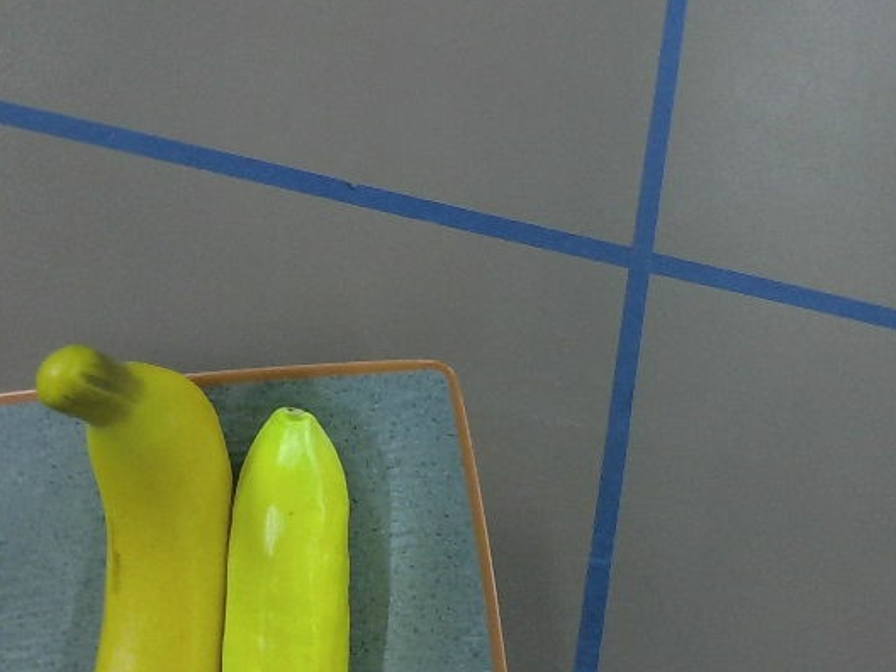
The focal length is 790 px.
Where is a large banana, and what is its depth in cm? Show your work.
Pixel: (287, 613)
Edge pixels: (227, 599), (349, 611)
Apparent span = sqrt((349 - 227)**2 + (611 - 599)**2) = 123 px
Real span ~ 3.8 cm
Distance = focal length * real span / apparent span = 790 * 3.8 / 123 = 24.4 cm
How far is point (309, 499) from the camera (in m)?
0.248
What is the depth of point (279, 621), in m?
0.243
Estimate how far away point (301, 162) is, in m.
0.343
